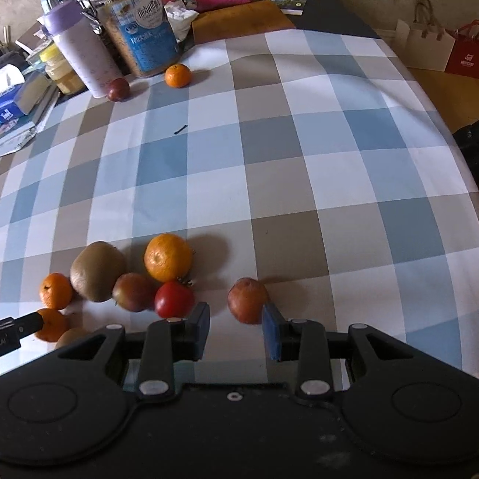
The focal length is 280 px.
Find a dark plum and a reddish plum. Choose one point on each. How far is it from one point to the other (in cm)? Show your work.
Dark plum: pixel (118, 89), depth ≈ 35.1 cm
Reddish plum: pixel (248, 300), depth ≈ 20.9 cm
Difference in the image plane ≈ 34.0 cm
Depth difference = 35.1 - 20.9 = 14.2 cm
Distance = √(difference in the image plane² + depth difference²) = √(34.0² + 14.2²) = 36.8 cm
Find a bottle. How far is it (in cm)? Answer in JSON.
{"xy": [81, 55], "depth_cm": 30.3}
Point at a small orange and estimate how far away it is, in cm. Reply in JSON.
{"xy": [177, 75], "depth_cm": 33.4}
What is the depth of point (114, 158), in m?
0.331
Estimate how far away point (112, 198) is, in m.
0.308
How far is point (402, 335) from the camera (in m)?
0.205
